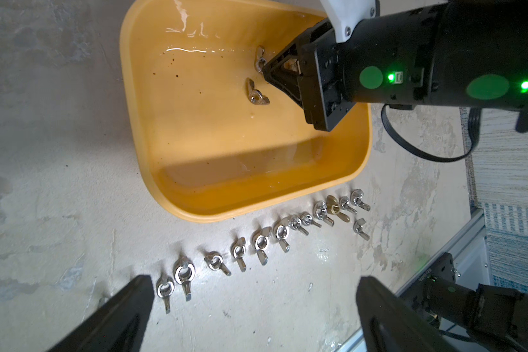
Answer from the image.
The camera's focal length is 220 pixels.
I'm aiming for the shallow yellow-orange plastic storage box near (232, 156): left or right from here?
left

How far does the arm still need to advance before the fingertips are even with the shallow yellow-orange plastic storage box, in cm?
15.4

